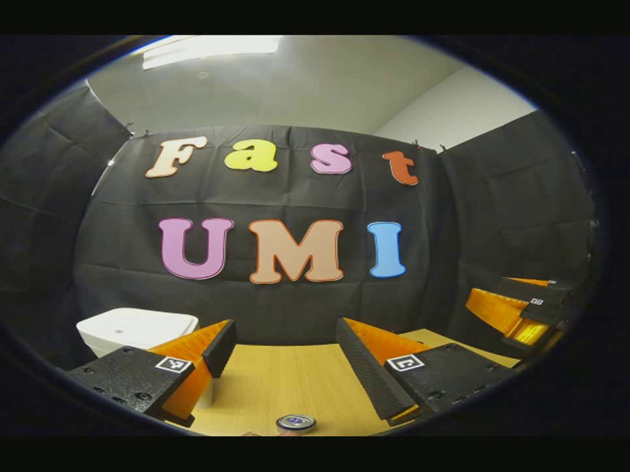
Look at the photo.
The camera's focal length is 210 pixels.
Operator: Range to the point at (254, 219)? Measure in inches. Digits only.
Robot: 28.3
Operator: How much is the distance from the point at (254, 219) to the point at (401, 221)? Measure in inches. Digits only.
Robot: 22.9
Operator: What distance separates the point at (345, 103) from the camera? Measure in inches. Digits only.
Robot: 66.5
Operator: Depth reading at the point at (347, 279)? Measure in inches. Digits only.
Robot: 29.2
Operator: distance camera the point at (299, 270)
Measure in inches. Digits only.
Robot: 28.2
